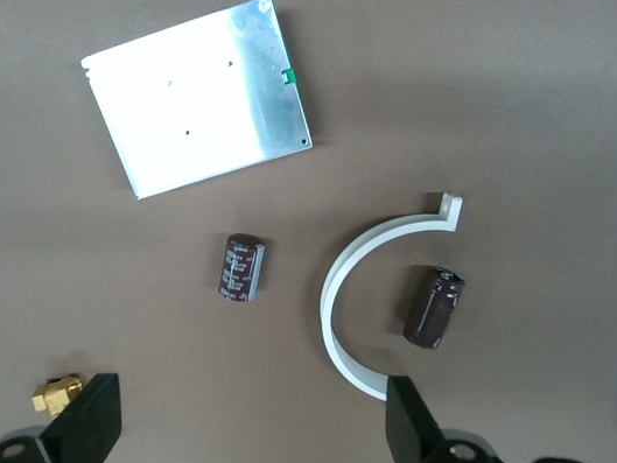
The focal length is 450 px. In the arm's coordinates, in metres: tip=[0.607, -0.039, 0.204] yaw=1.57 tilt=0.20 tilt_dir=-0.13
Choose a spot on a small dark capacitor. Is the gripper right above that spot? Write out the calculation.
Small dark capacitor: at (245, 250)
Where the gripper would land: (274, 233)
Offset right in the picture ≈ -0.021 m
Offset up in the picture ≈ -0.004 m
Picture right, in the arm's axes = (cos(yaw), sin(yaw)) = (cos(1.57), sin(1.57)) = (0.001, 1.000)
Picture up, in the arm's axes = (-sin(yaw), cos(yaw)) = (-1.000, 0.001)
Move = offset right × picture right + offset up × picture up = -0.021 × (0.001, 1.000) + (-0.004) × (-1.000, 0.001) = (0.004, -0.021) m
Goal = tip + move = (0.607, -0.039) + (0.004, -0.021) = (0.611, -0.060) m
Length of the move = √(0.004² + (-0.021)²) = 0.021 m
Lined up (within 0.02 m)? 0.021 ≥ 0.02, so no
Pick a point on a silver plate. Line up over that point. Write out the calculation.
Silver plate: at (198, 98)
Where the gripper would land: (274, 233)
Offset right in the picture ≈ -0.046 m
Offset up in the picture ≈ 0.106 m
Picture right, in the arm's axes = (cos(yaw), sin(yaw)) = (cos(1.57), sin(1.57)) = (0.001, 1.000)
Picture up, in the arm's axes = (-sin(yaw), cos(yaw)) = (-1.000, 0.001)
Move = offset right × picture right + offset up × picture up = -0.046 × (0.001, 1.000) + 0.106 × (-1.000, 0.001) = (-0.106, -0.046) m
Goal = tip + move = (0.607, -0.039) + (-0.106, -0.046) = (0.501, -0.085) m
Length of the move = √((-0.106)² + (-0.046)²) = 0.116 m
Lined up before moving (within 0.02 m)? 0.116 ≥ 0.02, so no
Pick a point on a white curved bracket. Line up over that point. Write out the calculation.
White curved bracket: at (372, 381)
Where the gripper would land: (274, 233)
Offset right in the picture ≈ 0.082 m
Offset up in the picture ≈ -0.130 m
Picture right, in the arm's axes = (cos(yaw), sin(yaw)) = (cos(1.57), sin(1.57)) = (0.001, 1.000)
Picture up, in the arm's axes = (-sin(yaw), cos(yaw)) = (-1.000, 0.001)
Move = offset right × picture right + offset up × picture up = 0.082 × (0.001, 1.000) + (-0.130) × (-1.000, 0.001) = (0.130, 0.082) m
Goal = tip + move = (0.607, -0.039) + (0.130, 0.082) = (0.737, 0.043) m
Length of the move = √(0.130² + 0.082²) = 0.154 m
Lined up before moving (within 0.02 m)? 0.154 ≥ 0.02, so no
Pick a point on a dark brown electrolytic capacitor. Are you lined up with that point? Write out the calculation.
Dark brown electrolytic capacitor: at (434, 304)
Where the gripper would land: (274, 233)
Offset right in the picture ≈ 0.125 m
Offset up in the picture ≈ -0.052 m
Picture right, in the arm's axes = (cos(yaw), sin(yaw)) = (cos(1.57), sin(1.57)) = (0.001, 1.000)
Picture up, in the arm's axes = (-sin(yaw), cos(yaw)) = (-1.000, 0.001)
Move = offset right × picture right + offset up × picture up = 0.125 × (0.001, 1.000) + (-0.052) × (-1.000, 0.001) = (0.052, 0.125) m
Goal = tip + move = (0.607, -0.039) + (0.052, 0.125) = (0.659, 0.086) m
Length of the move = √(0.052² + 0.125²) = 0.135 m
Lined up (within 0.02 m)? 0.135 ≥ 0.02, so no
